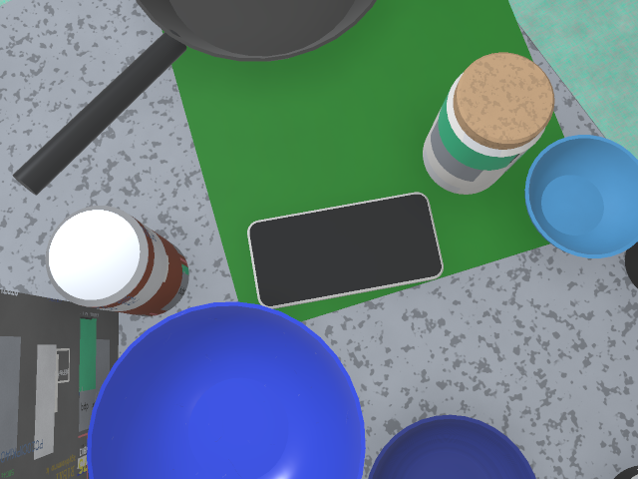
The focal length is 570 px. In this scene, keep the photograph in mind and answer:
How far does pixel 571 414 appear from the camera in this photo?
1.505 ft

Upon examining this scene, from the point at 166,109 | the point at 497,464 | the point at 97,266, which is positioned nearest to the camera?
the point at 97,266

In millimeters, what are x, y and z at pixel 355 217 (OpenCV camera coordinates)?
(31, -19, 480)

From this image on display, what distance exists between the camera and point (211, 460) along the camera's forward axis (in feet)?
1.48

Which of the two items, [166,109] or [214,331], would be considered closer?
[214,331]

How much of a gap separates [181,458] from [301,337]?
139 millimetres

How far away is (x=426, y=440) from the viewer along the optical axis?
0.45 m

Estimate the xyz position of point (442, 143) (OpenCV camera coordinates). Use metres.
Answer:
(0.092, -0.072, 0.424)

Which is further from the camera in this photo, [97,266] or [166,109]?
[166,109]

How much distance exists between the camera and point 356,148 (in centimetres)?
50.0

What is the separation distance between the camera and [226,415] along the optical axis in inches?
17.99

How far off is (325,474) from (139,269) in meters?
0.21

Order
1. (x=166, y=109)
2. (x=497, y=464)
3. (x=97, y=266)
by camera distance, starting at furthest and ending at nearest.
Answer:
(x=166, y=109), (x=497, y=464), (x=97, y=266)

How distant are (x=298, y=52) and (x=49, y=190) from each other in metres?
0.25

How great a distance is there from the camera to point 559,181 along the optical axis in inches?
19.23

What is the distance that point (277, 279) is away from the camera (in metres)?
0.47

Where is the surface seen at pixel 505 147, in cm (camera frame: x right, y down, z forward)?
(12.4, -6.1, 37.8)

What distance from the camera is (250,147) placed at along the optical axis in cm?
50.1

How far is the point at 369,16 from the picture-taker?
52.3 centimetres

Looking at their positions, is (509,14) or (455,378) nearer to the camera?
(455,378)

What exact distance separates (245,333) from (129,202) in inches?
6.22

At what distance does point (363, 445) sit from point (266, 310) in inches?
4.54

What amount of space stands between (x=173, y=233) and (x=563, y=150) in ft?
1.10
